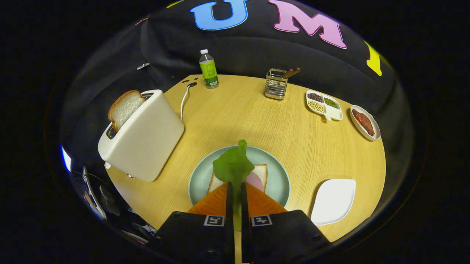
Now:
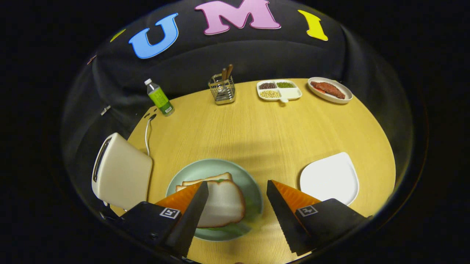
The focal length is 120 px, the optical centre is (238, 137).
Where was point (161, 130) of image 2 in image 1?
[200, 100]
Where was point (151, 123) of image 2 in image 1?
[190, 90]
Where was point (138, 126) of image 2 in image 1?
[173, 89]
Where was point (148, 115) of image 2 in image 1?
[187, 81]
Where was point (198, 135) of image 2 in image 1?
[242, 119]
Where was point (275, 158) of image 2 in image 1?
[305, 165]
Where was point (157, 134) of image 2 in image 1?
[195, 103]
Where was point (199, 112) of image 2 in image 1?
[247, 97]
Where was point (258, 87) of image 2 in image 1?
[307, 95]
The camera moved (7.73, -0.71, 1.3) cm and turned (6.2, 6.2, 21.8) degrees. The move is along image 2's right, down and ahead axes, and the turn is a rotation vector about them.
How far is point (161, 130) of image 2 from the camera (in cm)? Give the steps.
In image 1: (200, 100)
Lens distortion: too large to triangulate
Estimated depth ≈ 41.6 cm
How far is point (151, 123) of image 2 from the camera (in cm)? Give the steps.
In image 1: (190, 90)
Lens distortion: too large to triangulate
Estimated depth ≈ 48.9 cm
